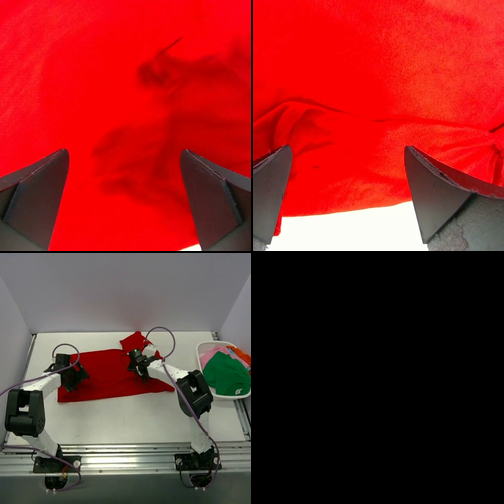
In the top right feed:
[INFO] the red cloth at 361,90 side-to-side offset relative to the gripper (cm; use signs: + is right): +1.0
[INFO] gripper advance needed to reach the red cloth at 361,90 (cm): 5.3
